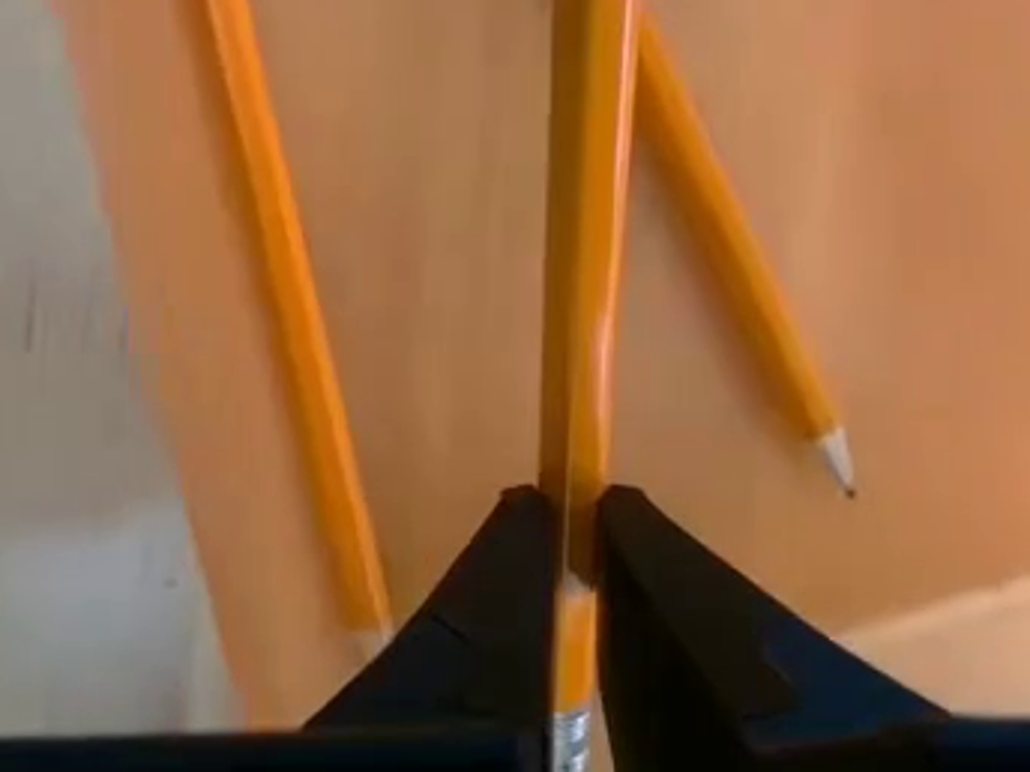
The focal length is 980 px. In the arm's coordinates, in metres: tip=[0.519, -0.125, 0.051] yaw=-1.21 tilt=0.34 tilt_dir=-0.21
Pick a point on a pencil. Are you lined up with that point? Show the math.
Pencil: at (300, 351)
Going straight down, the gripper lands at: (502, 462)
Error right in the picture: about -0.031 m
Error up in the picture: about 0.018 m
Picture right, in the arm's axes = (cos(yaw), sin(yaw)) = (cos(-1.21), sin(-1.21)) = (0.353, -0.936)
Picture up, in the arm's axes = (-sin(yaw), cos(yaw)) = (0.936, 0.353)
Move = error right * picture right + error up * picture up = -0.031 * (0.353, -0.936) + 0.018 * (0.936, 0.353) = (0.006, 0.035) m
New position = tip + move = (0.519, -0.125) + (0.006, 0.035) = (0.525, -0.090) m
Distance to move = sqrt(0.006^2 + 0.035^2) = 0.036 m
Lined up (within 0.02 m)? 0.036 >= 0.02, so no
